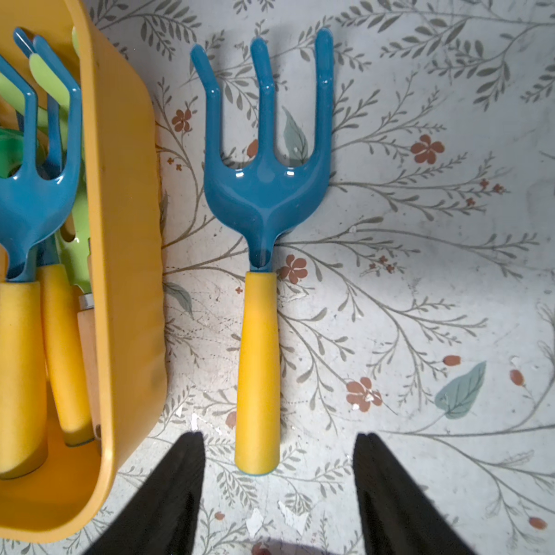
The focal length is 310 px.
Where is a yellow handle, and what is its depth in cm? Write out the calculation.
Location: (256, 447)
Opposite edges: (239, 372), (280, 374)
Size in the image = √((280 - 239)² + (374 - 372)²) = 41 px
Physical size ≈ 2.2 cm
Distance = focal length × physical size / size in the image = 310 × 2.2 / 41 = 16.6 cm
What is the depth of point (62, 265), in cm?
19.7
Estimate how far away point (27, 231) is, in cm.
17.7
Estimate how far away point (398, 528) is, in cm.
6.4
